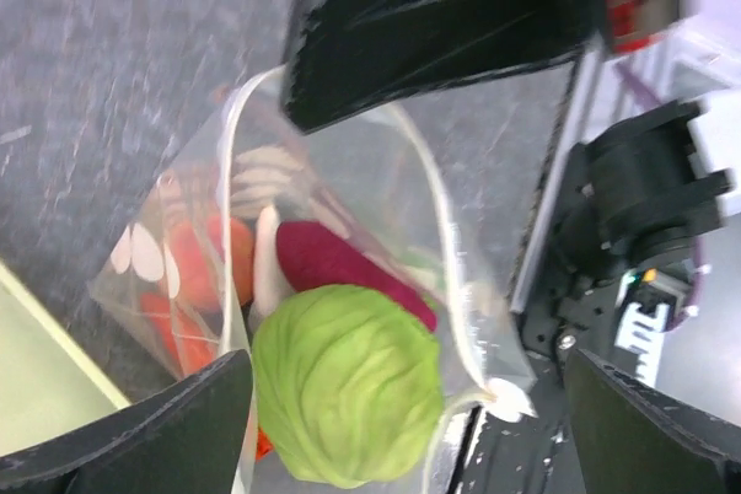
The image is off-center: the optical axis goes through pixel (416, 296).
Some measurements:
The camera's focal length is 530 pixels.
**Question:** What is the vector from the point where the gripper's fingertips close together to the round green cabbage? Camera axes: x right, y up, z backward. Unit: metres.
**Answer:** (-0.027, -0.004, -0.068)

